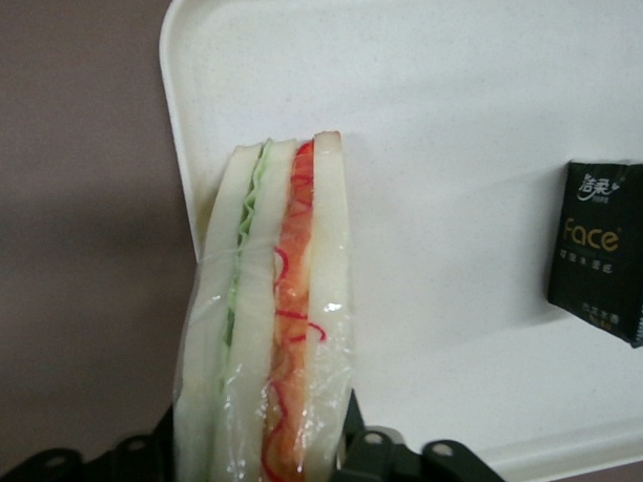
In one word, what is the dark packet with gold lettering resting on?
Tray
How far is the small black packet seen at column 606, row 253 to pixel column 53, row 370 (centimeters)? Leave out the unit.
26.3
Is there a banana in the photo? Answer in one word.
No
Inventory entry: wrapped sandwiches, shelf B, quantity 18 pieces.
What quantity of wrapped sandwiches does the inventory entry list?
The entry lists 18 pieces.
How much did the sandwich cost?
The photo doesn't show the sandwich's price, so I can't tell.
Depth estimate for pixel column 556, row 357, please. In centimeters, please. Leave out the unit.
23.1
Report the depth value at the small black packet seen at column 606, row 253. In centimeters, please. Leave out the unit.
18.4
